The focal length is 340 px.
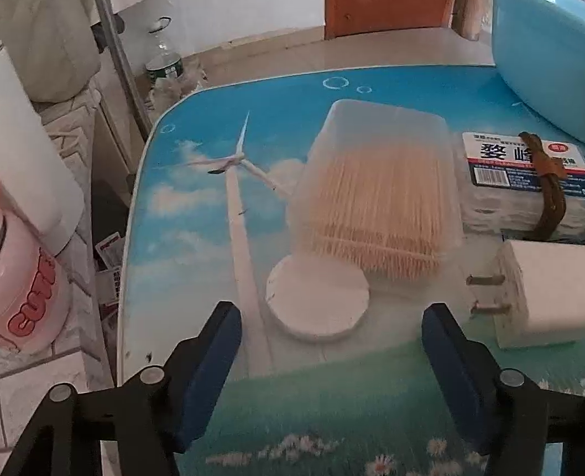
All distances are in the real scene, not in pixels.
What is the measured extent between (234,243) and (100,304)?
1.975 ft

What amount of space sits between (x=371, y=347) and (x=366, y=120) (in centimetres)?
9.9

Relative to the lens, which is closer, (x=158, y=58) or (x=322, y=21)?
(x=158, y=58)

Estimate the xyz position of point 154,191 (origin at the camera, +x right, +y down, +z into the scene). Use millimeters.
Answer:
(-77, -25, 178)

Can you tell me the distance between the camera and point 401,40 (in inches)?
59.28

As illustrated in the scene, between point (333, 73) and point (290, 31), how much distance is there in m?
1.451

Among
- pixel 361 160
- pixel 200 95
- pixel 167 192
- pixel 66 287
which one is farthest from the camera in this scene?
pixel 66 287

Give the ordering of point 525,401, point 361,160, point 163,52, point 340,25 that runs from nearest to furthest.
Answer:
point 525,401
point 361,160
point 163,52
point 340,25

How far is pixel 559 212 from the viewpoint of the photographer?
113mm

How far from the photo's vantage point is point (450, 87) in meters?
0.227

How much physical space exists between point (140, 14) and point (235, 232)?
1.416 meters

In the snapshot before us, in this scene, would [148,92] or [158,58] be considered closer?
[158,58]

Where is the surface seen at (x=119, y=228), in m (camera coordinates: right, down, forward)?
(-0.441, -0.018, 0.786)

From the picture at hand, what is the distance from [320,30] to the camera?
1.459 meters

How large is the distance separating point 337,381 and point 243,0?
1.561 metres

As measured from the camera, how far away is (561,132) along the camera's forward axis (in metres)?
0.188

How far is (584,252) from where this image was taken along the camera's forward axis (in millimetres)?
101

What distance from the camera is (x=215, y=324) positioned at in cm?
10.2

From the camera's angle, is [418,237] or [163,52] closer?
[418,237]

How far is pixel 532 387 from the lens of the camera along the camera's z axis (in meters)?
0.062

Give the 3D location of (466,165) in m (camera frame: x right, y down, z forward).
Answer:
(0.077, -0.032, 0.135)

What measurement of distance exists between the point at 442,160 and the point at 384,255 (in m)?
0.054

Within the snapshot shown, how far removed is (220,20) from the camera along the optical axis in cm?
124.9
